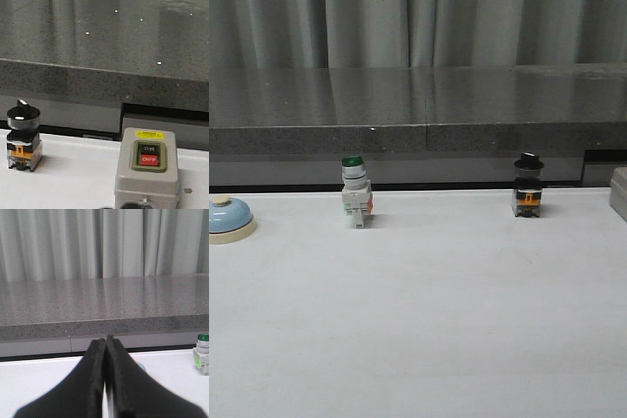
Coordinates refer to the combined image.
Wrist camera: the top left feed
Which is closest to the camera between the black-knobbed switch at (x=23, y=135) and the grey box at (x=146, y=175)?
The grey box sits closer.

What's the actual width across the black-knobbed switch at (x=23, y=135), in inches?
That'd be about 1.3 inches.

